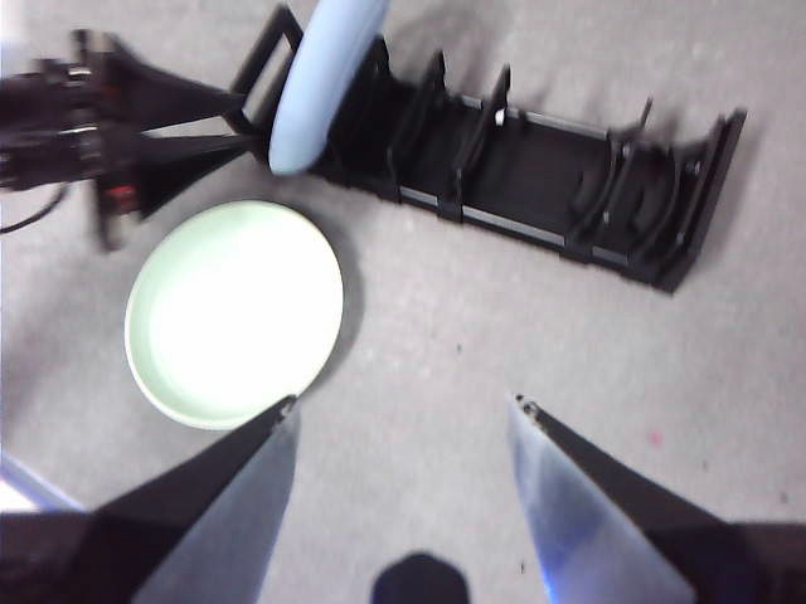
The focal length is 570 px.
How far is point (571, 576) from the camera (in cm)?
9.8
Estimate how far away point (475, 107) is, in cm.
52.2
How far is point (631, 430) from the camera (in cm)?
42.6
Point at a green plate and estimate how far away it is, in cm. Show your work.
Location: (233, 311)
Edges: (130, 364), (336, 260)
Span in the image = √((336 - 130)² + (364 - 260)²) = 231 px
Real span ≈ 19.7 cm
Distance = focal length × real span / span in the image = 570 × 19.7 / 231 = 48.6 cm
